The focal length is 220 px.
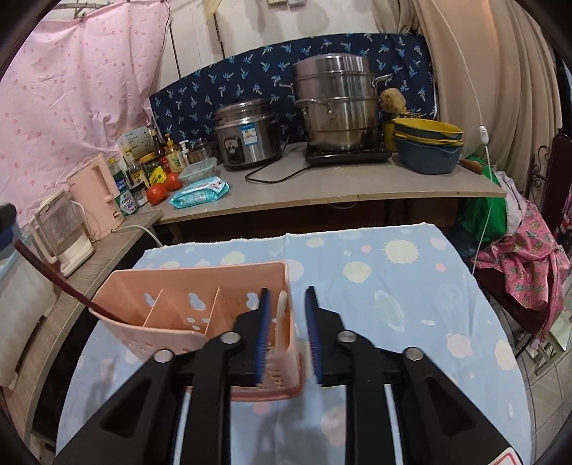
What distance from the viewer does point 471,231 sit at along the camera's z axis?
1.985ft

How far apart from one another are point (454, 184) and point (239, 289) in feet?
2.037

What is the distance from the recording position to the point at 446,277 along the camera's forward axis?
0.925 feet

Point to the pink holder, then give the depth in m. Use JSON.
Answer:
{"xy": [200, 315], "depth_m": 0.204}

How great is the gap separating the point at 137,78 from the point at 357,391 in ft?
4.400

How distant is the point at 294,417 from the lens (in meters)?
0.174

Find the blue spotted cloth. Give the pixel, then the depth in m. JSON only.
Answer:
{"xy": [375, 286], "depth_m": 0.302}

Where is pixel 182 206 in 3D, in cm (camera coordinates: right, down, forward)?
(-32.4, -10.5, 62.5)

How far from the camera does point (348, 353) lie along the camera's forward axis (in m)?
0.069

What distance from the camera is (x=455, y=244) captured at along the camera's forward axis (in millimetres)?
669

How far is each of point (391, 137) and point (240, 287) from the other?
0.796 m

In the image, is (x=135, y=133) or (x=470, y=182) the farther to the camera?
(x=135, y=133)

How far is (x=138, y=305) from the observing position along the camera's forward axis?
19.9cm

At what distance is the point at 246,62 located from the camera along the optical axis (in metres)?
0.762

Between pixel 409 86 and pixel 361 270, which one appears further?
pixel 409 86

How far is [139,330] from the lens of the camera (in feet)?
0.400

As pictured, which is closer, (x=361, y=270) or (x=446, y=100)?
(x=361, y=270)

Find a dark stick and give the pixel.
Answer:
(54, 279)

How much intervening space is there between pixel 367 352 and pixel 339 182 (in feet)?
1.795

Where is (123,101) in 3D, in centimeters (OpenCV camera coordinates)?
(-80.6, -68.4, 69.8)
